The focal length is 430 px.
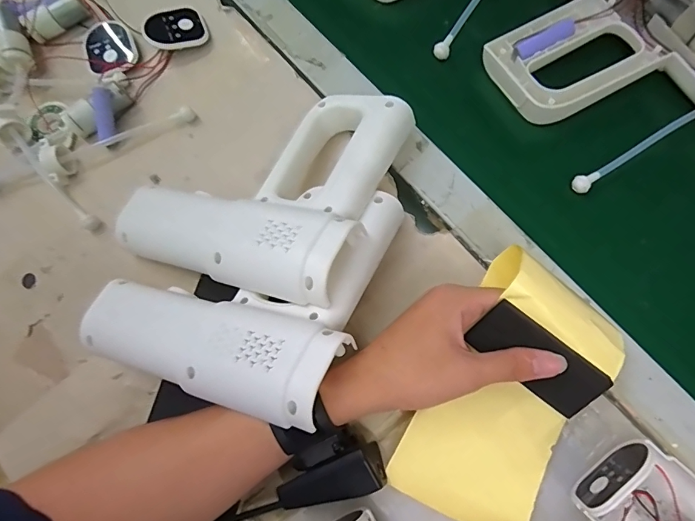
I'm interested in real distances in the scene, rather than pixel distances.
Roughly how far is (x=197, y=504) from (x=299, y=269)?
0.550ft

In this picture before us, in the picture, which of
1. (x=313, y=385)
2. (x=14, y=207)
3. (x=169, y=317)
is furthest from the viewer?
(x=14, y=207)

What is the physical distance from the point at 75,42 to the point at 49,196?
182 mm

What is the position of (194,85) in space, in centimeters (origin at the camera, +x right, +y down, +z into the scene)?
(-14.8, -17.0, 43.2)

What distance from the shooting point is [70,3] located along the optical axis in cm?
45.4

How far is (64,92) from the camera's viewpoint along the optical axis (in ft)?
1.433

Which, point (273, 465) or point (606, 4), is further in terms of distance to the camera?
point (606, 4)

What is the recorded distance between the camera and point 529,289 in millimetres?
276

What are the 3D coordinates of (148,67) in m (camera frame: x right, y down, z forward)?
(-0.195, -0.191, 0.441)

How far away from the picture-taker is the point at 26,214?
0.409m

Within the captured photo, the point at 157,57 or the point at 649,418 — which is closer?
the point at 649,418

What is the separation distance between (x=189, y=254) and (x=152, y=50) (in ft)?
0.781

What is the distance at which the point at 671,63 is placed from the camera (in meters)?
0.343

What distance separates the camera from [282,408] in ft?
0.829

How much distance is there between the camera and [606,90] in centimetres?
35.9

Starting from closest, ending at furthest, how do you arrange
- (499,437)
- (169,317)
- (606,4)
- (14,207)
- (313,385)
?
(313,385) < (499,437) < (169,317) < (606,4) < (14,207)

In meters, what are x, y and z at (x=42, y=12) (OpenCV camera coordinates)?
(-0.295, -0.241, 0.441)

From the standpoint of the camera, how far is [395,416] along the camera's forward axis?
31.6 cm

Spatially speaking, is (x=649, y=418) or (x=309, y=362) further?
(x=649, y=418)

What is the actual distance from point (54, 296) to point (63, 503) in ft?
0.619

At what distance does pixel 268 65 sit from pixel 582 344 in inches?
14.64

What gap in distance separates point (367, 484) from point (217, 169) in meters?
0.317

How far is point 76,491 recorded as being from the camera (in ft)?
0.893
